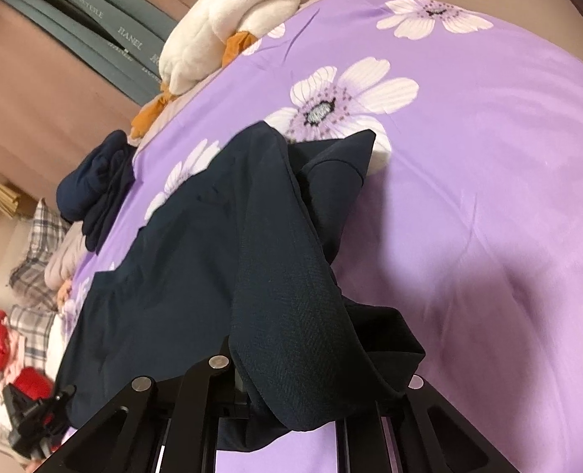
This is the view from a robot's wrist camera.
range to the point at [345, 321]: 3.1 in.
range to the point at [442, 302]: 4.1 in.
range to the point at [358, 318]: 4.1 in.
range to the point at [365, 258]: 5.5 in.
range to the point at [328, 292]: 3.4 in.
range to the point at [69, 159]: 39.5 in.
